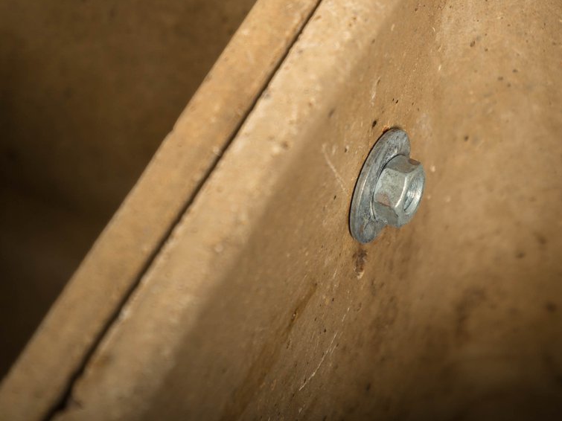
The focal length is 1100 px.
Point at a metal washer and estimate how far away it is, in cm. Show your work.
Location: (368, 182)
Edge pixels: (355, 239), (394, 129)
Size in pixels = sqrt((394 - 355)**2 + (239 - 129)**2) = 117 px
Real size ~ 3.0 cm
Depth = focal length * real size / size in pixels = 1100 * 3.0 / 117 = 28.2 cm
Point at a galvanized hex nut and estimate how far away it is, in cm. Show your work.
Location: (398, 191)
Edge pixels: (387, 224), (409, 158)
Size in pixels = sqrt((409 - 387)**2 + (224 - 158)**2) = 70 px
Real size ~ 1.8 cm
Depth = focal length * real size / size in pixels = 1100 * 1.8 / 70 = 28.3 cm
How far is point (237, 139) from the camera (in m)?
0.242
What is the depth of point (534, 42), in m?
0.295
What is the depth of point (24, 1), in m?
0.372
